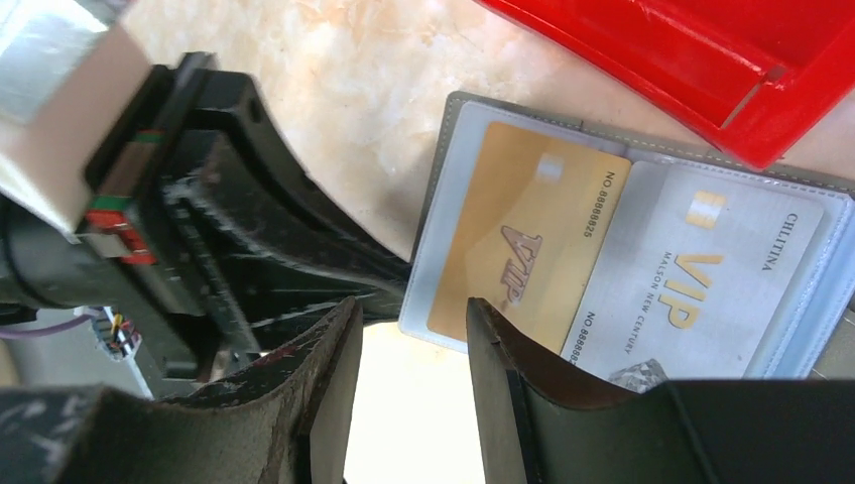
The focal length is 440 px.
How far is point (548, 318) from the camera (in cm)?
16.8
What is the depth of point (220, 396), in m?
0.068
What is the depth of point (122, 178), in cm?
10.3
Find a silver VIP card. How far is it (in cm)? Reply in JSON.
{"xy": [708, 237], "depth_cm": 13.6}
